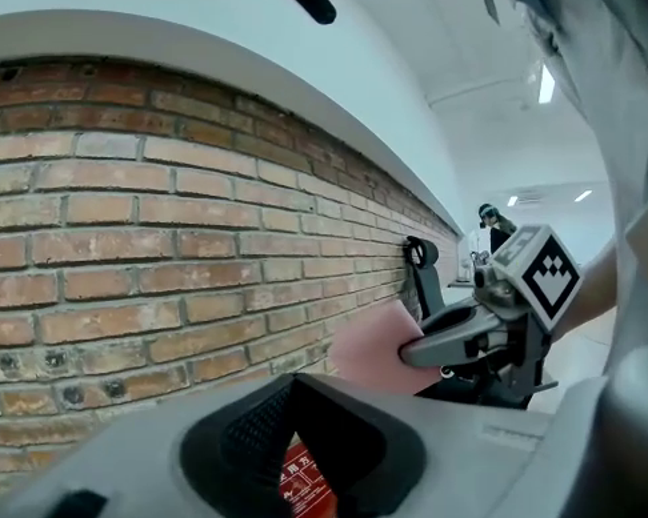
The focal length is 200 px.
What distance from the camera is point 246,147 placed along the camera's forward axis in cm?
40.8

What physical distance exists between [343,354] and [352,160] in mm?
728

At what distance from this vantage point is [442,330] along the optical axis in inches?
7.51

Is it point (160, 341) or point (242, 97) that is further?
point (242, 97)

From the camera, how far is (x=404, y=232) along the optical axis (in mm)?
1104

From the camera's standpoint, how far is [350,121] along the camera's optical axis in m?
0.526

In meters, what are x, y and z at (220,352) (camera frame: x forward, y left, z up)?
(0.329, 0.196, -0.181)

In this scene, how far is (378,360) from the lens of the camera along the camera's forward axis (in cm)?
20.6

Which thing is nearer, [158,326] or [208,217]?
[158,326]

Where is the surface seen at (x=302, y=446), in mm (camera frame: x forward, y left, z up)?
(408, 39, -504)

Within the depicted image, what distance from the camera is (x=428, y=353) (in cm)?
18.2

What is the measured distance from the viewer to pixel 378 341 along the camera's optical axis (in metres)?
0.208

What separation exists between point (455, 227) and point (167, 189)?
283.2 cm

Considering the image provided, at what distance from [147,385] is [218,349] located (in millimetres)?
146

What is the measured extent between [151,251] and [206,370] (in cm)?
24.1

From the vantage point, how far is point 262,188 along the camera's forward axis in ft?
1.420

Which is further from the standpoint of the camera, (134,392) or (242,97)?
(242,97)

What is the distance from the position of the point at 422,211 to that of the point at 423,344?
1.464 meters

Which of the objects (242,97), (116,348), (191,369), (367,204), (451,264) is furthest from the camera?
(451,264)

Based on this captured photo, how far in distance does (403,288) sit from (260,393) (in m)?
1.062

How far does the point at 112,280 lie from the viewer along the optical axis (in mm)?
204

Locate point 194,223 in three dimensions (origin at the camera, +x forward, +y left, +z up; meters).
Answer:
(0.313, 0.229, 0.070)

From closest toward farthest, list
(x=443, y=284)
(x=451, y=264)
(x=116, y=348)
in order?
(x=116, y=348), (x=443, y=284), (x=451, y=264)
